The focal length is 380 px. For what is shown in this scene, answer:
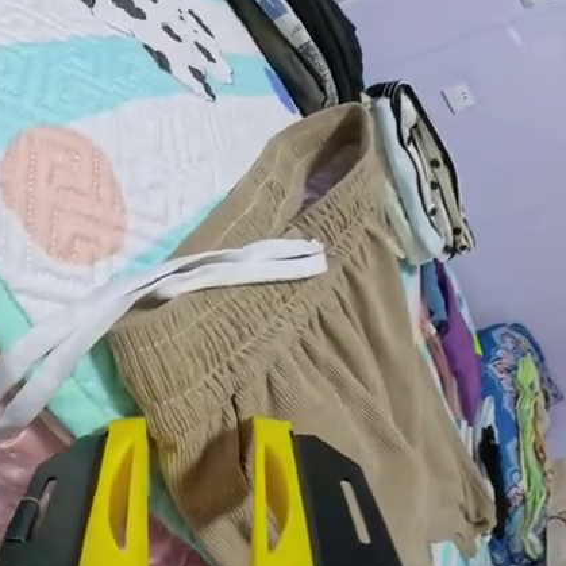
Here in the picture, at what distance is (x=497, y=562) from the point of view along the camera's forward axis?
1.28 metres

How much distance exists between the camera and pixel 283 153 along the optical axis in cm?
40.1

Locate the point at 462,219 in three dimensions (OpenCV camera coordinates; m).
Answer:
(0.386, -0.156, 0.810)

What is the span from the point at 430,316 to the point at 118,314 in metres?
0.83

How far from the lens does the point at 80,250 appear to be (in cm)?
17.9

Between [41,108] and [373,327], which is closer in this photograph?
[41,108]

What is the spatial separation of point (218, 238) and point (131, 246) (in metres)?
0.06

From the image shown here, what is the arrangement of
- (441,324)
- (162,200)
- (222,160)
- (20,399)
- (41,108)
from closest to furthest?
(20,399) < (41,108) < (162,200) < (222,160) < (441,324)

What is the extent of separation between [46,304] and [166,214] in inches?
3.81

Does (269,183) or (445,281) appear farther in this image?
(445,281)

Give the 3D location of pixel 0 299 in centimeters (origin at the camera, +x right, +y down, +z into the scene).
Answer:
(-12.5, -0.2, 14.3)

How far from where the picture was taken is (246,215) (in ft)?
0.94

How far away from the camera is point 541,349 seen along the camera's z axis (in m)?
1.94

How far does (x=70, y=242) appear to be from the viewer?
6.93 inches

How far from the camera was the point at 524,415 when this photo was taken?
4.862 ft

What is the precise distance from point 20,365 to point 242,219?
0.18 m

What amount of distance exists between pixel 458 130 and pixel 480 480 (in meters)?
1.46

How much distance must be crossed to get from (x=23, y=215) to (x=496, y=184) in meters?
1.96

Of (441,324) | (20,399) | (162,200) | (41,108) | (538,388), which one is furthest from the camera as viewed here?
(538,388)

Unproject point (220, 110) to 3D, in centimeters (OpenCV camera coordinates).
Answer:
(-5.0, -16.5, 35.0)

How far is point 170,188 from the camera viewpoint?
243mm

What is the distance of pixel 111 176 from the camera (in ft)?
0.68
